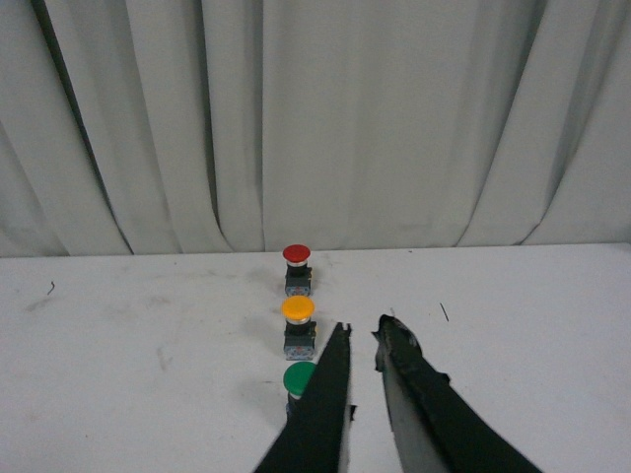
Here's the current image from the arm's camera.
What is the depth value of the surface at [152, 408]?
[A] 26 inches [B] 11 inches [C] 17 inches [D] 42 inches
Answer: C
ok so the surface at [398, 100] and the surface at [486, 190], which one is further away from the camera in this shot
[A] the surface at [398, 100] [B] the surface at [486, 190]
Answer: B
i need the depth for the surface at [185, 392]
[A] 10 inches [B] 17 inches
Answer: B
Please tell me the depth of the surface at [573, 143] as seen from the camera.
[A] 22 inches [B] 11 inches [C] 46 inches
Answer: A
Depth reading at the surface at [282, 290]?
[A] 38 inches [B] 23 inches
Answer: B
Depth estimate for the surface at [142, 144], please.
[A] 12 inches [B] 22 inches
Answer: B
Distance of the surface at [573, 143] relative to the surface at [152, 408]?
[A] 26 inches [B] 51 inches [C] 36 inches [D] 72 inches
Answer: A
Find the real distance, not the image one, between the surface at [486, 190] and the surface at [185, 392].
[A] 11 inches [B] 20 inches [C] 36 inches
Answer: B
